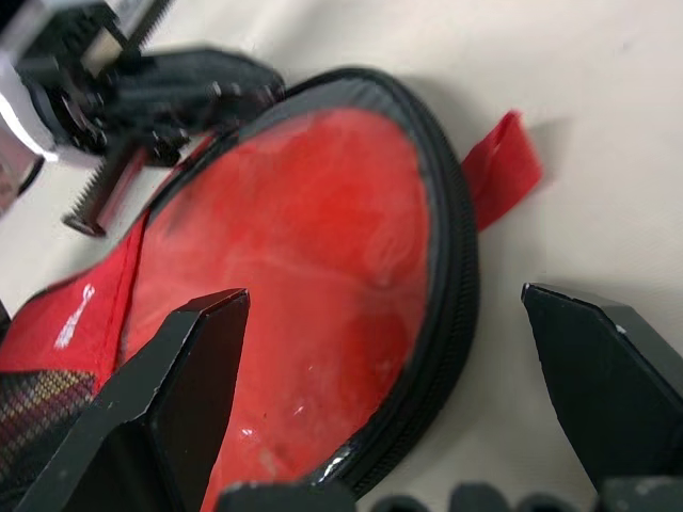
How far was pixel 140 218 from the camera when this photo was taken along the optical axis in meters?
0.199

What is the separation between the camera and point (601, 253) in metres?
0.102

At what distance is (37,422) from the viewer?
0.585 feet

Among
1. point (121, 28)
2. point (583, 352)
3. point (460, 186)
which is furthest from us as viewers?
point (121, 28)

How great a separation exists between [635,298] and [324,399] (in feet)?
0.252

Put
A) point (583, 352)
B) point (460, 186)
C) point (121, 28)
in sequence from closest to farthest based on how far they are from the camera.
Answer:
point (583, 352), point (460, 186), point (121, 28)

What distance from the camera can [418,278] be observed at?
0.371 feet

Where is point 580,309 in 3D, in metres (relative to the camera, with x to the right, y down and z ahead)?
(0.046, 0.010, 0.079)

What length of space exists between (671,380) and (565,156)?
0.241 feet

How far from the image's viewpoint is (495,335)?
4.15 inches

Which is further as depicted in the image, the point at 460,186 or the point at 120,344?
the point at 120,344

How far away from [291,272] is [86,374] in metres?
0.110

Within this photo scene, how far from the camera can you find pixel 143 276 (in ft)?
0.606

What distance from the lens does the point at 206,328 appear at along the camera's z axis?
2.99 inches

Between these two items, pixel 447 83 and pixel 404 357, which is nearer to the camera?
pixel 404 357

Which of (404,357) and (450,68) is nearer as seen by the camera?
(404,357)

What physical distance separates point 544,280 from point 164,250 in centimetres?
14.9

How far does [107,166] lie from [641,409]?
19.7 centimetres

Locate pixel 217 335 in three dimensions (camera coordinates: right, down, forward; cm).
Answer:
(-2.3, 1.5, 8.1)

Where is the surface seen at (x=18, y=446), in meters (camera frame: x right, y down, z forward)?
(-0.138, 0.083, 0.181)

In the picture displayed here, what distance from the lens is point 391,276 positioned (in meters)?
0.121

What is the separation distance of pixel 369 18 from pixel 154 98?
0.108 metres

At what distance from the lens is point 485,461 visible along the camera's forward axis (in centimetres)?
9.5
